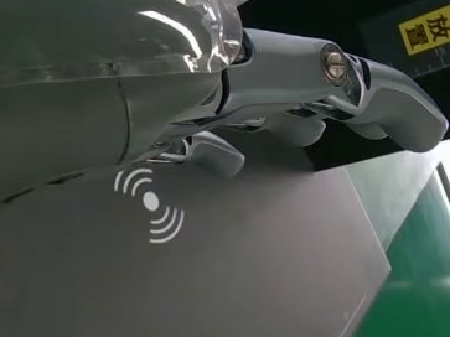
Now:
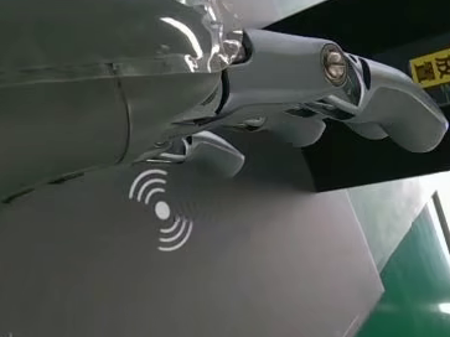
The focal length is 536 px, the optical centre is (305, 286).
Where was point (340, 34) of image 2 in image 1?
[325, 2]
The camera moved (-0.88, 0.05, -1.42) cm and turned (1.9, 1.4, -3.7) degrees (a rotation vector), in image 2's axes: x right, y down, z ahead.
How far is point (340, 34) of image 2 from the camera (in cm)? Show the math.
Same point in image 1: (325, 2)
Lens distortion: small
Corrected for the turn = (325, 2) rotated by (-1.9, -1.4, 3.7) degrees = (329, 26)
Parallax in x = 329 - 340 = -11 px
Pixels from centre = 329 - 305 = 24 px
Depth = (focal length * move right - pixels from centre * move ahead) / parallax = (536 * (-0.88) - 24 * (-1.42)) / (-11) = (-471.68 - (-34.08)) / (-11) = -437.6 / (-11) = 39.8 cm
